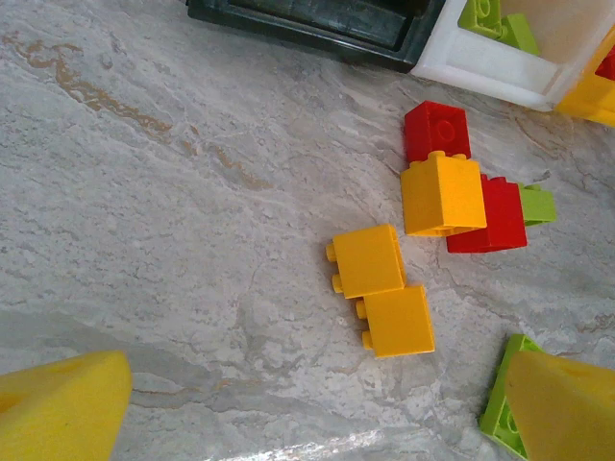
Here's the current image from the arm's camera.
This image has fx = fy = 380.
If someone behind the camera can't find the red lego at x=436, y=127, should I say check to the right or left of the small green lego at x=536, y=201?
=> left
In the camera image, does the red lego at x=436, y=127 fail to be on the gripper's right?
=> no
To slide the yellow lego at x=440, y=186 away from the small green lego at x=536, y=201, which way do I push it, right or left, from the camera's view?
=> left
